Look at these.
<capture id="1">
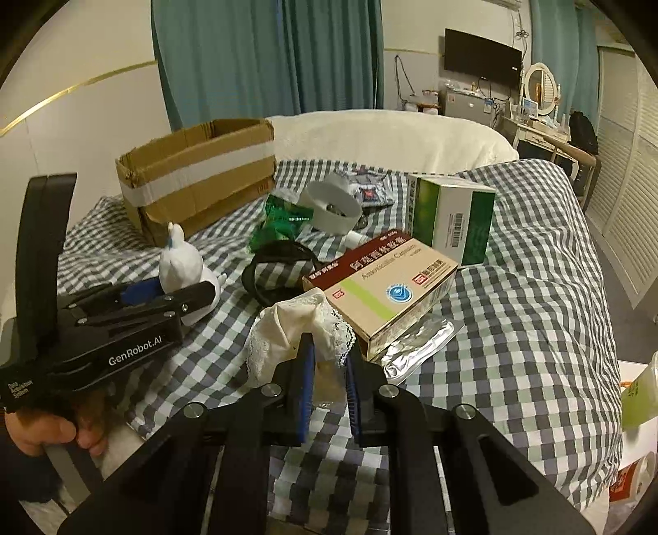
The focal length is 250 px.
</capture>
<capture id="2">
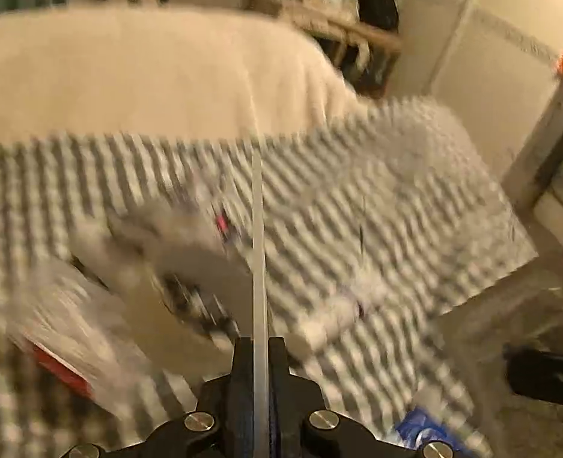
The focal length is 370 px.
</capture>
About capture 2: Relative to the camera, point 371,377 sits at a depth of 22 cm.
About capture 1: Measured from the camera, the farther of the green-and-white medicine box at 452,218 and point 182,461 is the green-and-white medicine box at 452,218.
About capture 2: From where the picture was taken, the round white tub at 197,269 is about 22 cm away.
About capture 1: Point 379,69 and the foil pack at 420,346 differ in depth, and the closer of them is the foil pack at 420,346.
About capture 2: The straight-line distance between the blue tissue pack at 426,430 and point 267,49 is 60 cm.
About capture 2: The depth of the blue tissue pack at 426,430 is 18 cm.
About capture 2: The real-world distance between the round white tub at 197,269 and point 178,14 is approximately 52 cm.
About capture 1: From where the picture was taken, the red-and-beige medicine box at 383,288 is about 17 cm away.
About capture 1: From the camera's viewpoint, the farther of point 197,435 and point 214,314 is point 214,314.
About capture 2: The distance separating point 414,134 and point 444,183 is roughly 8 cm.
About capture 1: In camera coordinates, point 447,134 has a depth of 56 cm.
